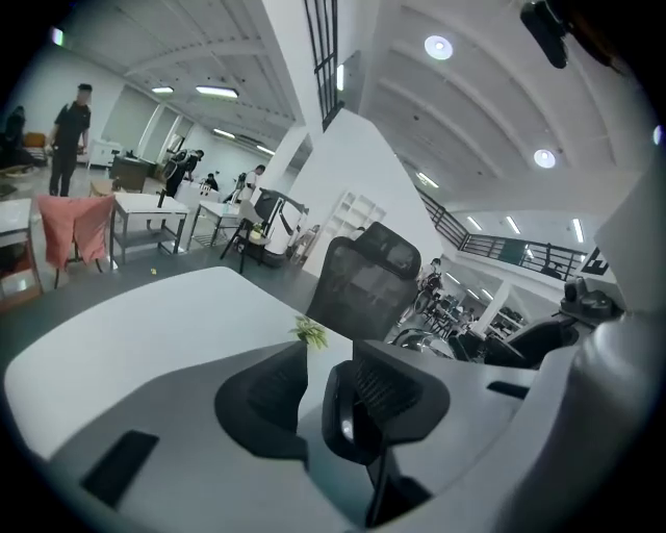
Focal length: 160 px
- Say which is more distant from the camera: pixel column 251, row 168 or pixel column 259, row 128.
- pixel column 251, row 168
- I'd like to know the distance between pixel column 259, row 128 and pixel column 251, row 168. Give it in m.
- about 1.56 m
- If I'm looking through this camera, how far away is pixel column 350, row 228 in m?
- about 3.32 m
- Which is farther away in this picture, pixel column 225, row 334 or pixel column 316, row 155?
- pixel column 316, row 155
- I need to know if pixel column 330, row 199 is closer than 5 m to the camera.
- yes
